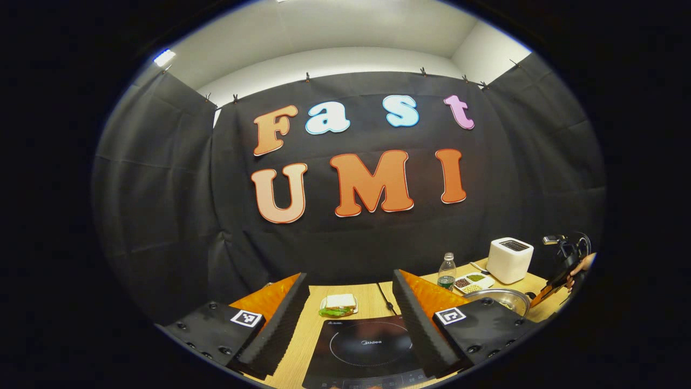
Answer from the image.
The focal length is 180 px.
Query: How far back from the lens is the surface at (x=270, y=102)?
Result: 95.1 centimeters
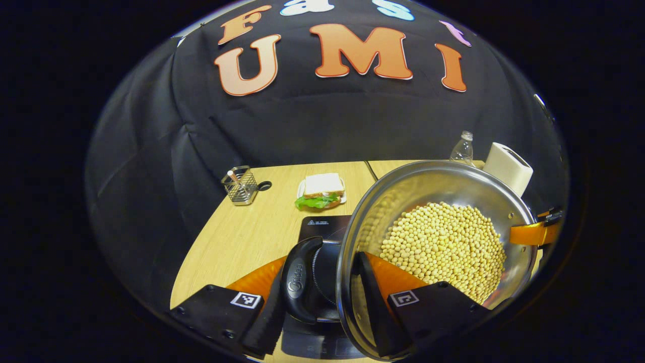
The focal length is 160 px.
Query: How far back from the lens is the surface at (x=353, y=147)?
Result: 60.2 centimeters
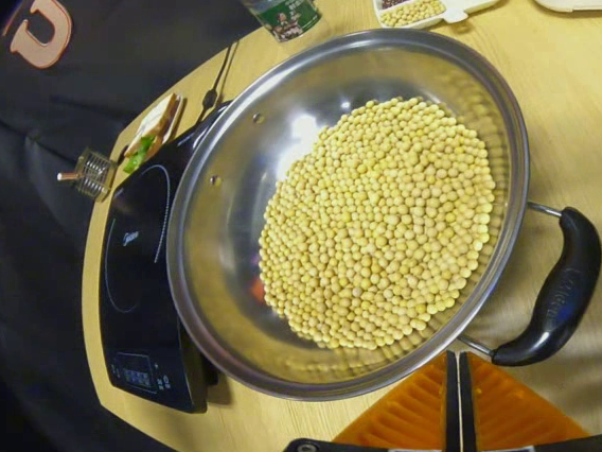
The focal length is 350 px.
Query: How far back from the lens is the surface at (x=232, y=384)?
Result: 27.9 centimeters
